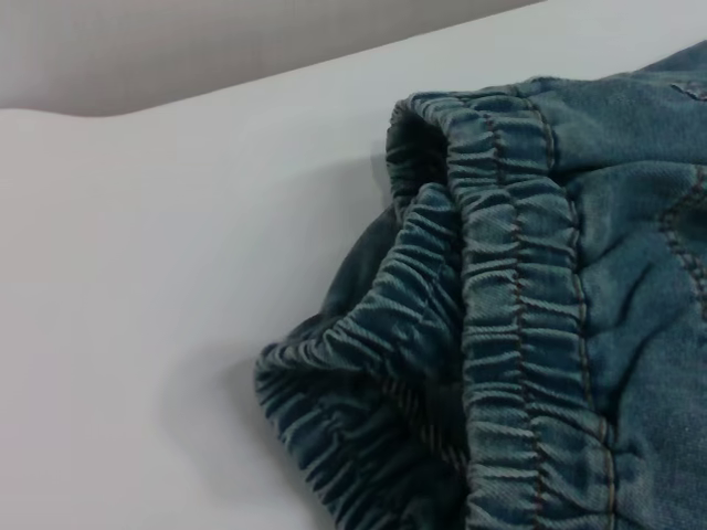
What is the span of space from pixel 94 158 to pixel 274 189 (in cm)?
8.1

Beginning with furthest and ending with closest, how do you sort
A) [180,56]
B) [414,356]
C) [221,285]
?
[180,56] > [221,285] > [414,356]

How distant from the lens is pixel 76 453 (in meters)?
0.226

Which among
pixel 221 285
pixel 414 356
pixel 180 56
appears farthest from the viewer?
pixel 180 56

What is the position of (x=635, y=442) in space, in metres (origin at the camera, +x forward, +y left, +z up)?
(0.195, -0.083, -0.050)

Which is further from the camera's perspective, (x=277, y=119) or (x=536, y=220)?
(x=277, y=119)

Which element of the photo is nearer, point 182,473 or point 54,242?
point 182,473

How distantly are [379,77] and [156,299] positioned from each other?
0.514 feet

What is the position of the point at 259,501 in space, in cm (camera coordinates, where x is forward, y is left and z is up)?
(22.0, 2.8, -7.6)

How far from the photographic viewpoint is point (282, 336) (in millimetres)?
252

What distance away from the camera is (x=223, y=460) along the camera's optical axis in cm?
22.6

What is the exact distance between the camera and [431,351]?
0.208m

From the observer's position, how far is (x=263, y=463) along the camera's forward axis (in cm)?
22.6

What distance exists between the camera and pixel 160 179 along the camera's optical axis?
29.2cm

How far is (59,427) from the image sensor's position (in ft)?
0.755

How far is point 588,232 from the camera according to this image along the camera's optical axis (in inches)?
8.51

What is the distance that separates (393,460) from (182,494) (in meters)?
0.070

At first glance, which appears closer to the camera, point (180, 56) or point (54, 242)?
point (54, 242)

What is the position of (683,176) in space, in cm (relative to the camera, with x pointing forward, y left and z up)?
(22.3, -11.0, 3.0)

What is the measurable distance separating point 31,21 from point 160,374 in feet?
0.536

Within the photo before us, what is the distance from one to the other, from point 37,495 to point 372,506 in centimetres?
10.8

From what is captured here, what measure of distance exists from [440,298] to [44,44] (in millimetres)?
212

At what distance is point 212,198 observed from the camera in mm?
287
